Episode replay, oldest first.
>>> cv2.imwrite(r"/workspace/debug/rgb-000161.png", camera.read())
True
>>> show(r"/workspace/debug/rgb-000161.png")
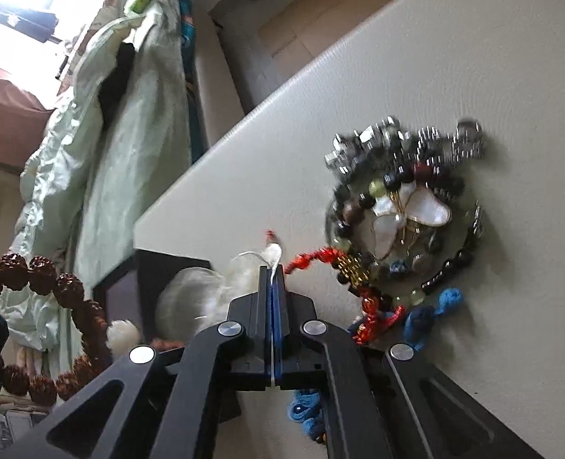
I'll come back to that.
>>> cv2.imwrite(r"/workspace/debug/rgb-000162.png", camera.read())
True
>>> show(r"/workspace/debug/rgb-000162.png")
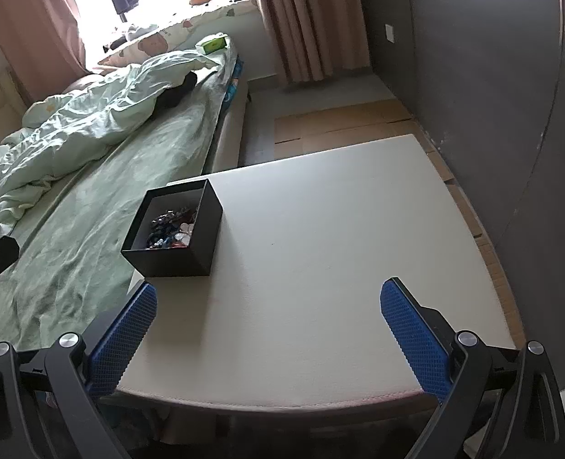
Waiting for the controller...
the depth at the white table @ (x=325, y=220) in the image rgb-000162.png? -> approximately 13.8 inches
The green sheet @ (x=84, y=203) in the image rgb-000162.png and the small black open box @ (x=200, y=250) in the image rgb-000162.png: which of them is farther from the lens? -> the green sheet
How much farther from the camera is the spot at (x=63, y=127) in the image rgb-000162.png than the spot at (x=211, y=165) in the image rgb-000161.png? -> 25.4 inches
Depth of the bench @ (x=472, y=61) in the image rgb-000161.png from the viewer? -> approximately 4.0 inches
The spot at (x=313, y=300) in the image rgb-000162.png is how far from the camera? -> approximately 11.2 inches
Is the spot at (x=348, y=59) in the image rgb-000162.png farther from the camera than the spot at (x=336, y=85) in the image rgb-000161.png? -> yes
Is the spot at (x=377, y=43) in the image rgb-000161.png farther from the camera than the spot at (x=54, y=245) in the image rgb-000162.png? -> no
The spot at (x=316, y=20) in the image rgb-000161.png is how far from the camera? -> approximately 31.0 inches
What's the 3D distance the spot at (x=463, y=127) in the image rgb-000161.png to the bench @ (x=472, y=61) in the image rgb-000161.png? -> approximately 1.7 inches
